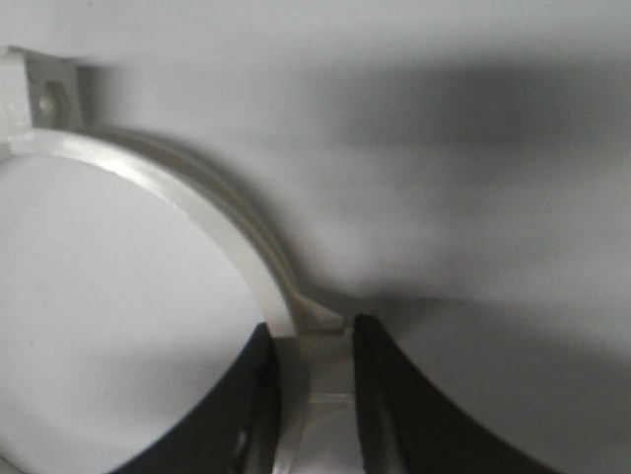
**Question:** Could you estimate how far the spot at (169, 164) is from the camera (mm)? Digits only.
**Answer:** 106

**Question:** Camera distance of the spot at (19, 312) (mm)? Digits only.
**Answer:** 137

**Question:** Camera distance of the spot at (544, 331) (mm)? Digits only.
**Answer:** 120

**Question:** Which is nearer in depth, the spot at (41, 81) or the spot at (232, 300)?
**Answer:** spot at (41, 81)

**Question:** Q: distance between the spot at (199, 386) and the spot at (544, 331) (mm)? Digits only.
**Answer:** 92

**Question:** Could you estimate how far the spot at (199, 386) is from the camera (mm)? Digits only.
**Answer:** 136

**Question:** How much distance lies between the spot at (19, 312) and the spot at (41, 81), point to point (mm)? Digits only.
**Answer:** 69

